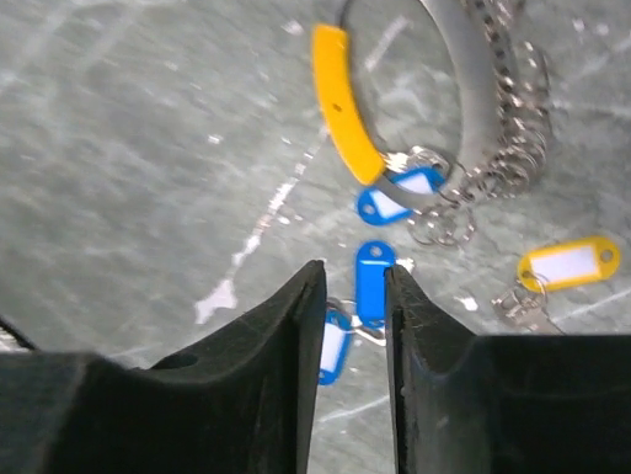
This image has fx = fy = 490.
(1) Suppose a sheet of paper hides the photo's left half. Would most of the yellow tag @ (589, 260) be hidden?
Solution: no
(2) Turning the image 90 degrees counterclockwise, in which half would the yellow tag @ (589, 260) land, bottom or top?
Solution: top
